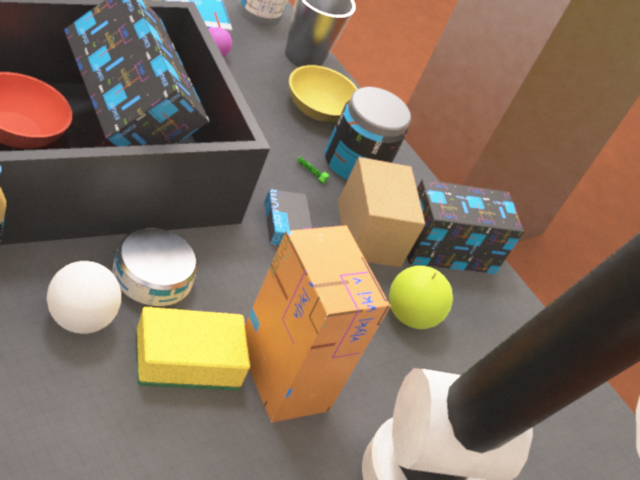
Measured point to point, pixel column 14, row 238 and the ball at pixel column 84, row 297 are 141 mm apart.
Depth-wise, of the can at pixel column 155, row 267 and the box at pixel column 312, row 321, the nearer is the box.
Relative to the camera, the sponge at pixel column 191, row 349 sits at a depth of 937 mm.
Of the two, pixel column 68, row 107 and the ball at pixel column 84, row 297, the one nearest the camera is the ball at pixel column 84, row 297.
